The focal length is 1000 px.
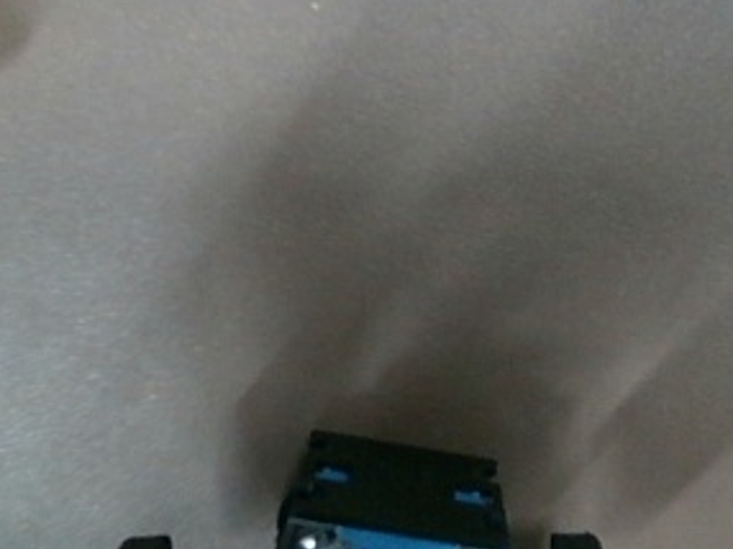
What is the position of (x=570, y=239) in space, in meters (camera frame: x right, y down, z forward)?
(0.033, -0.006, 0.159)

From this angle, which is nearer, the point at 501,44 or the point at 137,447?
the point at 501,44

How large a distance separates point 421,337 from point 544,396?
2.3cm

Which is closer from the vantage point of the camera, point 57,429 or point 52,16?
point 52,16

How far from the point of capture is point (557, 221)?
0.521ft

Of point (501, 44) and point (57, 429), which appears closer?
point (501, 44)

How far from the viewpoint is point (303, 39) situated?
153mm

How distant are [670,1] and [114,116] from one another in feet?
0.29

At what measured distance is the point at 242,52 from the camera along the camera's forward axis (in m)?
0.15

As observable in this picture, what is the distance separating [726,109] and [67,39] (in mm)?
104

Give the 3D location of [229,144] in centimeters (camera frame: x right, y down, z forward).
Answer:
(-2.2, -2.1, 15.9)

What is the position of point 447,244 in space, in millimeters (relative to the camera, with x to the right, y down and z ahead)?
(13, -5, 161)

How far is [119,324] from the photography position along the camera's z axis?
0.556 feet

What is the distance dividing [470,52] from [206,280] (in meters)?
0.06

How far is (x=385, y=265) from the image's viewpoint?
163 millimetres

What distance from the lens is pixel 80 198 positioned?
163 mm

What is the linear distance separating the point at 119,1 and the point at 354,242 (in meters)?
0.05

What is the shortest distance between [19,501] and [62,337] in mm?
33

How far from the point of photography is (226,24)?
0.503ft

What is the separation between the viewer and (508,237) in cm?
16.0

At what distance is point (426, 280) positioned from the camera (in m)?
0.16
